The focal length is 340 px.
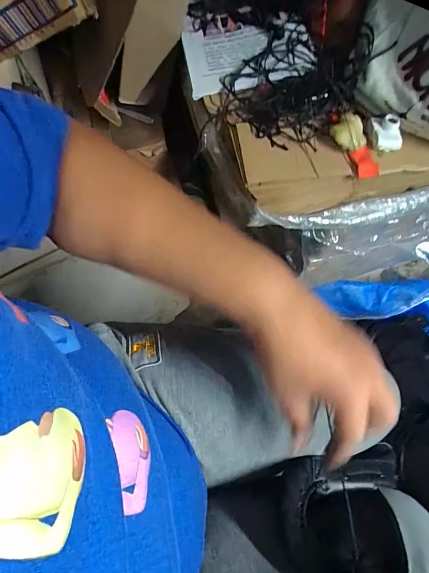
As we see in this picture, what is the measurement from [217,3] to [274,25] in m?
0.10

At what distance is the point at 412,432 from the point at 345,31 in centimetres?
68.3

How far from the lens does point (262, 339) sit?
0.23 metres

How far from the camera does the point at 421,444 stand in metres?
0.65

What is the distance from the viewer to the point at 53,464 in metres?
0.14

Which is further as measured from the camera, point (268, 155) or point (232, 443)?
point (268, 155)

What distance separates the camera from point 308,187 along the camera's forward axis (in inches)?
15.20

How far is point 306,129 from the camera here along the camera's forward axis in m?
0.40

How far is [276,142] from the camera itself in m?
0.39

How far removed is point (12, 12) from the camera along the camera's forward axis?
0.33 metres

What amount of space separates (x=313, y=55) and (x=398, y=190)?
0.19 metres

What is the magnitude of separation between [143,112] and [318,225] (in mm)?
330

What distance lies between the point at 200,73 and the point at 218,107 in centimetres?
4.6

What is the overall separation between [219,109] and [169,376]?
1.031ft

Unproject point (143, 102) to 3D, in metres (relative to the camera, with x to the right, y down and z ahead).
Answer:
(-0.109, -0.281, 0.520)

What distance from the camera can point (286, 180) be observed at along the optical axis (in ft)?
1.25

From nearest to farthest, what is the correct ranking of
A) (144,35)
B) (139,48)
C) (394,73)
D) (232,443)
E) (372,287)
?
(232,443) → (394,73) → (144,35) → (139,48) → (372,287)

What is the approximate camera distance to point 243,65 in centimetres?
41.5

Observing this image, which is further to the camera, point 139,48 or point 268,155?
point 139,48

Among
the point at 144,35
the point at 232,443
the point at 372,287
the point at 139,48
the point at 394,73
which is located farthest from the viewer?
the point at 372,287

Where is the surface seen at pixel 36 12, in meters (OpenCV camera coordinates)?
(-0.182, -0.279, 0.347)

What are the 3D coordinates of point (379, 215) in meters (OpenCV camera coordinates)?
(0.199, -0.086, 0.408)

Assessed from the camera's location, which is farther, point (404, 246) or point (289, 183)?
point (404, 246)
